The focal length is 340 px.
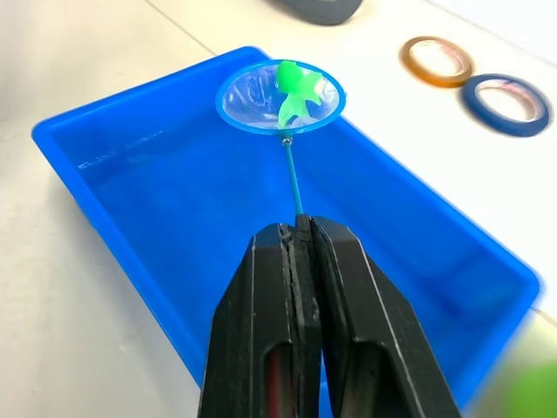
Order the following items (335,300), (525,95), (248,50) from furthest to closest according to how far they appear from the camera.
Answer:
(525,95)
(248,50)
(335,300)

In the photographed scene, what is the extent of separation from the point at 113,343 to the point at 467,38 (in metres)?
0.58

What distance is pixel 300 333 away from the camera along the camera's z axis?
0.06 meters

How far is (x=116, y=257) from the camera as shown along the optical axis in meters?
0.18

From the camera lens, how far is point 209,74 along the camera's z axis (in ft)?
0.93

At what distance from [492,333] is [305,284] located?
0.562 feet

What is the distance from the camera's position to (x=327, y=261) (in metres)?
0.07

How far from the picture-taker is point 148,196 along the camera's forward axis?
26.9cm

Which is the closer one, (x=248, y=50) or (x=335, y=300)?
(x=335, y=300)

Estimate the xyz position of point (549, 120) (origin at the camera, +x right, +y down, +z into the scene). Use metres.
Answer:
(0.322, -0.102, 0.398)

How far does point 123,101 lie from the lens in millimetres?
251

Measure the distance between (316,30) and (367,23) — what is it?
0.09m

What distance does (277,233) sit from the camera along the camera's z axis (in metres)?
0.08

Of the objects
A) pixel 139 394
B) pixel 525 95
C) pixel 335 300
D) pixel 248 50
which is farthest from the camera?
pixel 525 95

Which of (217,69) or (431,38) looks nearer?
(217,69)

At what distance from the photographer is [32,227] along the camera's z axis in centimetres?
26.3

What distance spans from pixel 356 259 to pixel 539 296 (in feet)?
0.64

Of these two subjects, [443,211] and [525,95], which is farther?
[525,95]

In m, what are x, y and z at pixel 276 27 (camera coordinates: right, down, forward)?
(-0.003, -0.244, 0.461)

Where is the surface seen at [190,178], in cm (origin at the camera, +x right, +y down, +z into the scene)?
(-7.3, -2.3, 28.2)

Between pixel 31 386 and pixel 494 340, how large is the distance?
27.2cm

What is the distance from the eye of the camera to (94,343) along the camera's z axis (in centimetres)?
22.4

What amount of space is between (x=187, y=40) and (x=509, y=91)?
0.41 meters
